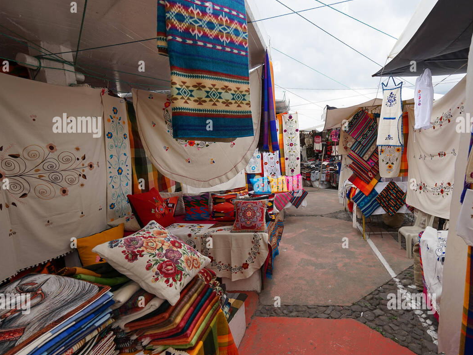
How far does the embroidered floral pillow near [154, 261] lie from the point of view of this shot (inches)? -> about 44.1 in
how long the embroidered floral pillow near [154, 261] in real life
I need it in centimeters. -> about 39.3 cm
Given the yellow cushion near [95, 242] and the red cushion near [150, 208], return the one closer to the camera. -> the yellow cushion
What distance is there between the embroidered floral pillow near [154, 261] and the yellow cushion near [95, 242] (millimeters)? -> about 909 mm
